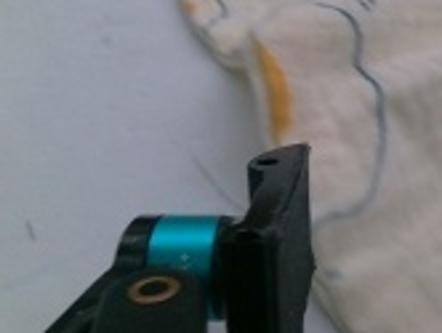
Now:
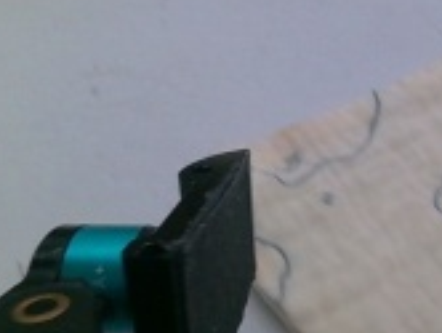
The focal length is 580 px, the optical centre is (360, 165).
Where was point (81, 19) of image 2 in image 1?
out of view
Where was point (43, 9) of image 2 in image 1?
out of view
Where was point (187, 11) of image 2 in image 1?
out of view
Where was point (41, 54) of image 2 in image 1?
[48, 8]
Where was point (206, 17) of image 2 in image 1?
out of view
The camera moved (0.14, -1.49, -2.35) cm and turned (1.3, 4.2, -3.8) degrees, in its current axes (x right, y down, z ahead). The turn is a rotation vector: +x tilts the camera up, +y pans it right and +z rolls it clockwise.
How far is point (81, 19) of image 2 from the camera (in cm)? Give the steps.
Same point in image 1: out of view, so can't triangulate
Depth by eye ≈ 22.4 cm
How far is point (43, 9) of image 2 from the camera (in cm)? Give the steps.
Same point in image 1: out of view, so can't triangulate
Depth by eye ≈ 22.3 cm
